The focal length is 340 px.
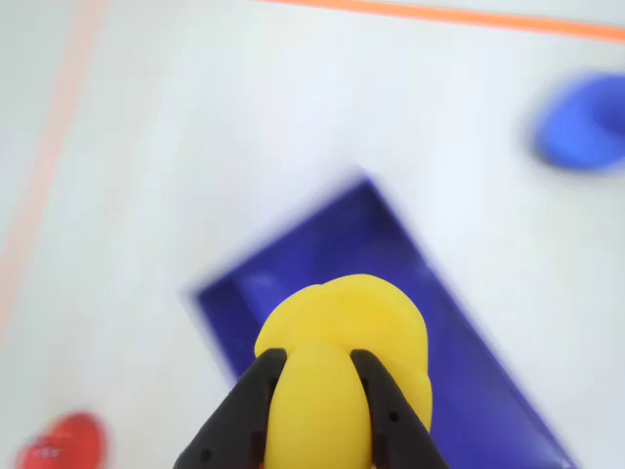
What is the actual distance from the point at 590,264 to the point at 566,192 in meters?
0.04

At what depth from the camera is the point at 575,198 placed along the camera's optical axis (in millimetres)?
200

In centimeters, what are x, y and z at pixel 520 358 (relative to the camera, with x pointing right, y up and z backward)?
(13.2, -5.7, -19.0)

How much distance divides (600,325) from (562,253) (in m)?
0.04

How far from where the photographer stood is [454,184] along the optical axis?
22.1 centimetres

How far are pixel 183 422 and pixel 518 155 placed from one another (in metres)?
0.28

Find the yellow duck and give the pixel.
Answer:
[344,323]

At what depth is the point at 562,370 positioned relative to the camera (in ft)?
0.60

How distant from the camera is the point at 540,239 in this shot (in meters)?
0.20

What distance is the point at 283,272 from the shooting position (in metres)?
0.24

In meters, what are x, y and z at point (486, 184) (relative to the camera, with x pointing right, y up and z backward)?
(0.128, 0.046, -0.216)

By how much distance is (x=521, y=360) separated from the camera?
190 mm

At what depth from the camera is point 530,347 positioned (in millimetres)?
190

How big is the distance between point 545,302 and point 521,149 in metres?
0.10

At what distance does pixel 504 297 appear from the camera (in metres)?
0.20
